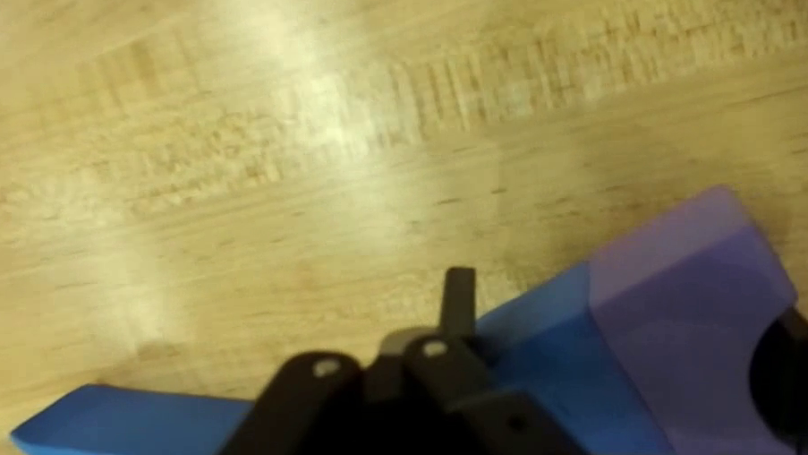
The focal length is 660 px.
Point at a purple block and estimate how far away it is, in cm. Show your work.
Position in the image: (693, 290)
Edge pixels: (637, 388), (795, 296)
Apparent size = sqrt((795 - 637)^2 + (388 - 296)^2) = 183 px
Real size ≈ 3.7 cm
Distance from the camera = focal length * real size / apparent size = 660 * 3.7 / 183 = 13.3 cm
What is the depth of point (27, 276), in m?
0.257
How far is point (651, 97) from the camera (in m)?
0.174
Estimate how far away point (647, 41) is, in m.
0.170
